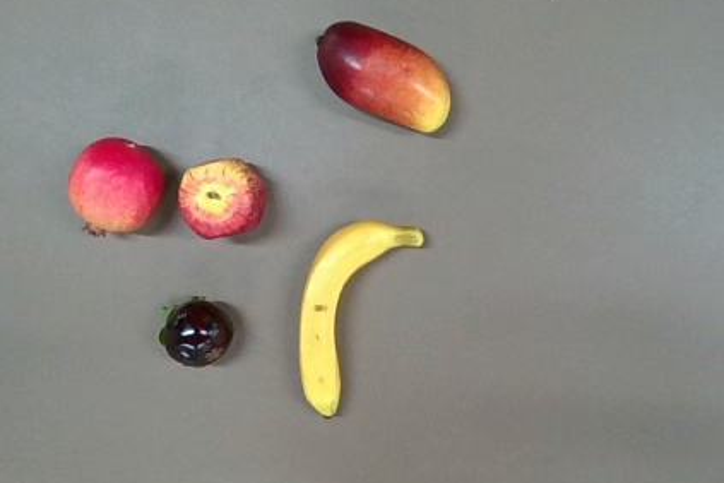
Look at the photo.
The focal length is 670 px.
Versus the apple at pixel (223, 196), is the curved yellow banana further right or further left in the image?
Right.
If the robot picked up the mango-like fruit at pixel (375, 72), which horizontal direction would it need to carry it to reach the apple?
Left.
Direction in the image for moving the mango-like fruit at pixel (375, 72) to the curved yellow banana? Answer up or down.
Down.
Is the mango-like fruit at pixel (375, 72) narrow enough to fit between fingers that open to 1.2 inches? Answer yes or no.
No.
